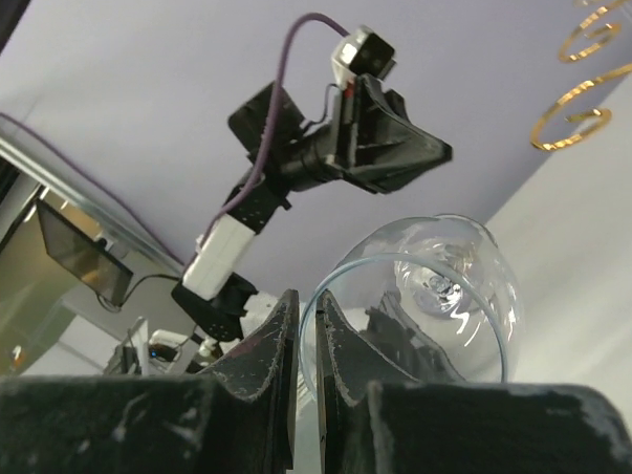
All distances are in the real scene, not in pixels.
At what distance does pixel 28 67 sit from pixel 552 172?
1.002 metres

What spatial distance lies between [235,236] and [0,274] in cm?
397.1

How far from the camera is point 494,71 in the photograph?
0.789 meters

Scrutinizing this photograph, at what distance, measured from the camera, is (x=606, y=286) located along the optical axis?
1.613ft

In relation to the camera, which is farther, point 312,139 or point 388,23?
point 388,23

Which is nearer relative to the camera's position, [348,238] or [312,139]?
[312,139]

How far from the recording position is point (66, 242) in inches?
30.48

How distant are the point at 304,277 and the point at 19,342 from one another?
152.83 inches

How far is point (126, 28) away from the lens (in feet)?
2.513

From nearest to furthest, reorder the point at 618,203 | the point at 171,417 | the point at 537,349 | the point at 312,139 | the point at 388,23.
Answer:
the point at 171,417
the point at 312,139
the point at 537,349
the point at 618,203
the point at 388,23

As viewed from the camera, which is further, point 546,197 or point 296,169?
point 546,197

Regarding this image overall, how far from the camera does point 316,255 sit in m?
0.898

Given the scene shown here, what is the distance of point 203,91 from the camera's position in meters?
0.801

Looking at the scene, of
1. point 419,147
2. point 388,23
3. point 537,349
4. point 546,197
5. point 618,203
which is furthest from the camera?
point 388,23

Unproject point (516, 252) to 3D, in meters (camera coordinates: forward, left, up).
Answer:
(0.680, -0.335, -0.025)

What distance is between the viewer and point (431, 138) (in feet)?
1.062

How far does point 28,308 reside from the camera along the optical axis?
3.566 meters

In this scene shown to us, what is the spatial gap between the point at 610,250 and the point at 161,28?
818 mm

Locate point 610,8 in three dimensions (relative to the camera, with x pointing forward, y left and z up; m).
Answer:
(0.735, -0.531, 0.411)

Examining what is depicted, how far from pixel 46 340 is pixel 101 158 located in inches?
136.40

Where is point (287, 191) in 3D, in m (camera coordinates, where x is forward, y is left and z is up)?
(0.476, 0.032, 0.053)

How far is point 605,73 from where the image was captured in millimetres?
788

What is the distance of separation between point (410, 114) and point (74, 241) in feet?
2.217
